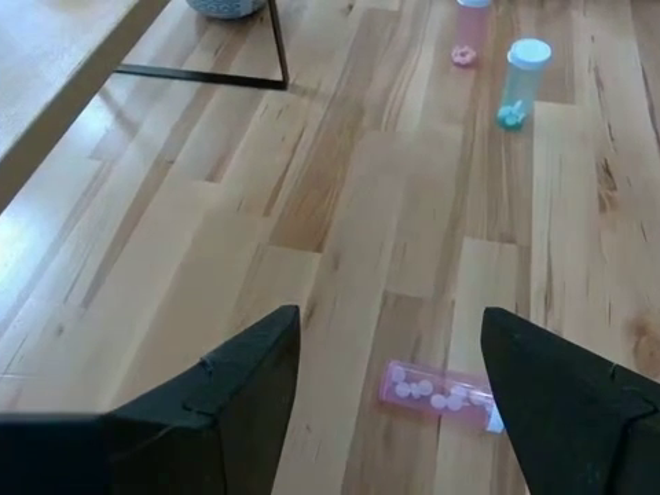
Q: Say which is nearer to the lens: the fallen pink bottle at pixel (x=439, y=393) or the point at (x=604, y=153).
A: The fallen pink bottle at pixel (x=439, y=393)
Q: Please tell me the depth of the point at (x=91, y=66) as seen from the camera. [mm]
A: 180 millimeters
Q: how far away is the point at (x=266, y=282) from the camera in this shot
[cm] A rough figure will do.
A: 29 centimeters
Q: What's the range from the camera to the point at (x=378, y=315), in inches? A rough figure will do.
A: 11 inches
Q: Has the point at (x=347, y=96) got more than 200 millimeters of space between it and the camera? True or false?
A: True
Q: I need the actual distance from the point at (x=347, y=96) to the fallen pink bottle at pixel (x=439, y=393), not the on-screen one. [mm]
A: 252 millimeters
